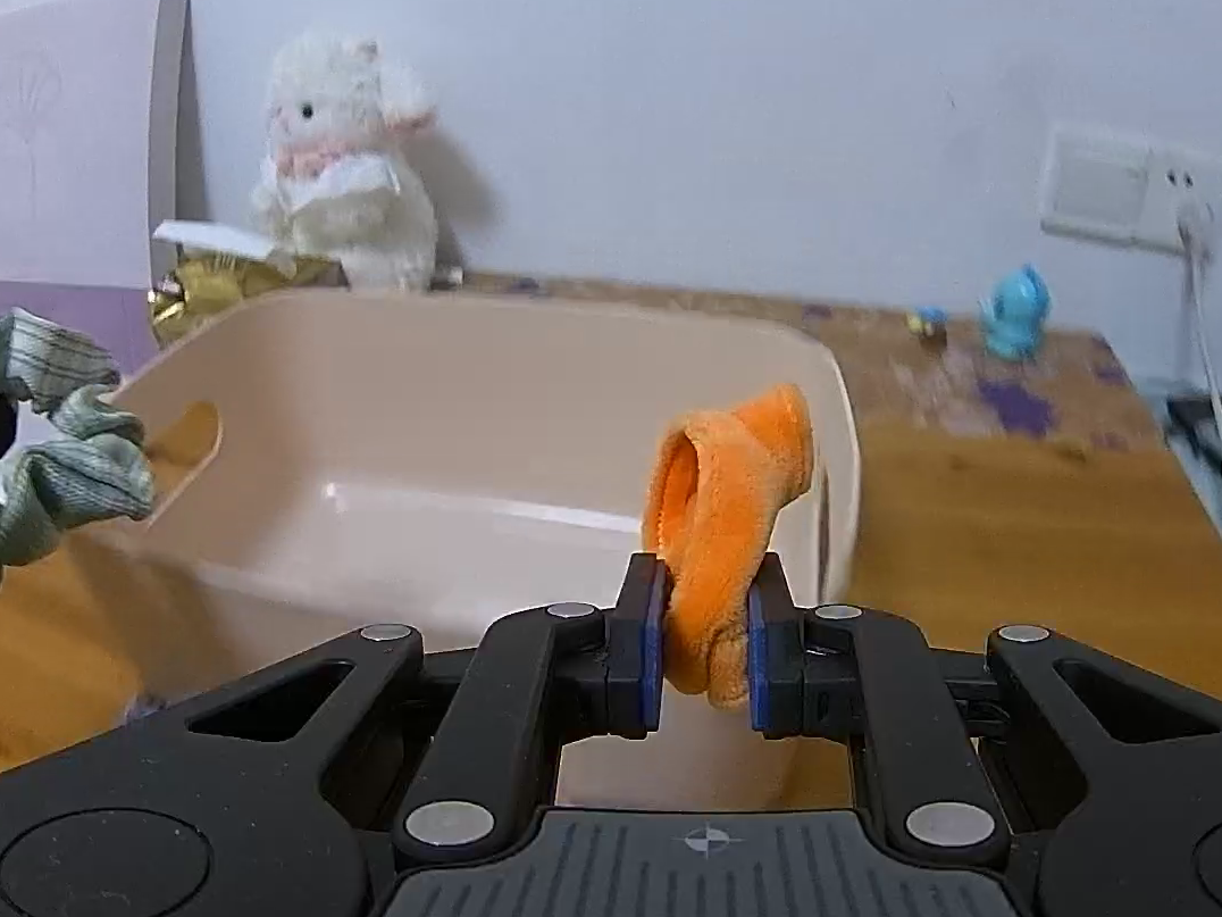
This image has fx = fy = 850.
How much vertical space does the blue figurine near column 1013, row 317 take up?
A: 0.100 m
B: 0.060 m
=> B: 0.060 m
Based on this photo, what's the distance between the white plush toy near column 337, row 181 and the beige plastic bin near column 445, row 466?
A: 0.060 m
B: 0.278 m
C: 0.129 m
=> B: 0.278 m
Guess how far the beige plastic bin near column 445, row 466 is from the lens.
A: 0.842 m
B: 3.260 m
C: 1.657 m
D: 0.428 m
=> D: 0.428 m
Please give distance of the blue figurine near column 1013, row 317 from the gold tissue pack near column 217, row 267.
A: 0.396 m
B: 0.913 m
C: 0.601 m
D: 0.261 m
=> C: 0.601 m
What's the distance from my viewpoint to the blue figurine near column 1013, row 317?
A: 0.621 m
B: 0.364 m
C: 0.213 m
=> A: 0.621 m
